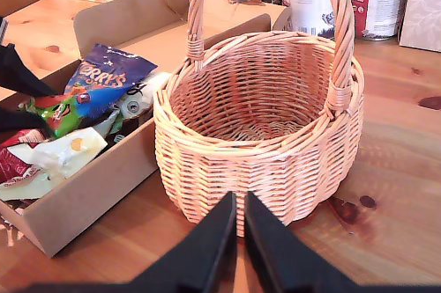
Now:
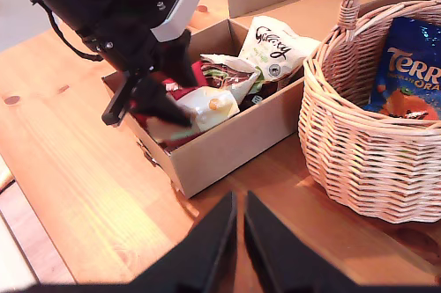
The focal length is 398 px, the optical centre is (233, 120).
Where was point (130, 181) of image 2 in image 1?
out of view
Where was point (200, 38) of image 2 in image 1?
[52, 80]
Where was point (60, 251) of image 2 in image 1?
out of view
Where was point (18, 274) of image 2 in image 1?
out of view
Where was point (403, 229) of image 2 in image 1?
hidden
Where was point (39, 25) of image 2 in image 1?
out of view
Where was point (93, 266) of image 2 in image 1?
out of view
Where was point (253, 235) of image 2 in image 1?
on the gripper
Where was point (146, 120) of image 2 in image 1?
out of view
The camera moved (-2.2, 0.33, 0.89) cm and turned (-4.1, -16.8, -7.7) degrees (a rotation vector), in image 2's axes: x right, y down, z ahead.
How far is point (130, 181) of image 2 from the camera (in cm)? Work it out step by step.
Same point in image 1: out of view, so can't triangulate
Depth ≈ 46.1 cm
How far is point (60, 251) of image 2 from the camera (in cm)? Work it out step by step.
Same point in image 1: out of view, so can't triangulate
Depth ≈ 40.5 cm
